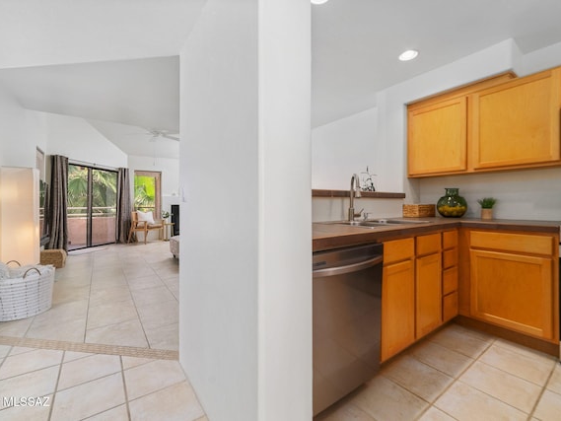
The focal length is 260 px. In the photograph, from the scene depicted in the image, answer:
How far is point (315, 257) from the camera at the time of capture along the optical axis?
44.3 inches

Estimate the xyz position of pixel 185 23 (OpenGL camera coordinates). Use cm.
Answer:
(-50, 100, -136)

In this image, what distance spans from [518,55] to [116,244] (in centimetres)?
797

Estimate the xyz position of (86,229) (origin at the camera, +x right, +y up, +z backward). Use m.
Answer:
(-4.54, -0.44, -5.94)

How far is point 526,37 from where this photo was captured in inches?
83.2

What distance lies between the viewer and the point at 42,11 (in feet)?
4.30

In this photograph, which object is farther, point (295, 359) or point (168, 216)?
point (168, 216)

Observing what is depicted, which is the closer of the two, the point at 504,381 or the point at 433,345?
the point at 504,381

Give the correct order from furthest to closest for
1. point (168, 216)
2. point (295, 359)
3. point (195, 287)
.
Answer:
point (168, 216) > point (195, 287) > point (295, 359)

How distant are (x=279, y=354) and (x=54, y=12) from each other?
6.44ft

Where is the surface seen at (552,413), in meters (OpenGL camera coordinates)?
(1.37, -1.02, -1.29)

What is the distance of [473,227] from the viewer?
2.07m

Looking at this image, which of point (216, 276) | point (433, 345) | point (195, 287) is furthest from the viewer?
point (433, 345)

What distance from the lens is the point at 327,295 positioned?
117 cm

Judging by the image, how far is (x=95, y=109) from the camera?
3163 mm

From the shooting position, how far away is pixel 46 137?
4.83 meters

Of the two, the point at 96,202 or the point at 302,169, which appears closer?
the point at 302,169

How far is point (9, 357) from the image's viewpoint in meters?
1.76

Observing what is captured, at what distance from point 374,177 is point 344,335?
251 centimetres

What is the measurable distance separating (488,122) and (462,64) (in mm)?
603

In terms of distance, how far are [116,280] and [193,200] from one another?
115 inches

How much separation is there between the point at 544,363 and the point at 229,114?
2.50 m

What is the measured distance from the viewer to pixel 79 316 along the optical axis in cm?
238
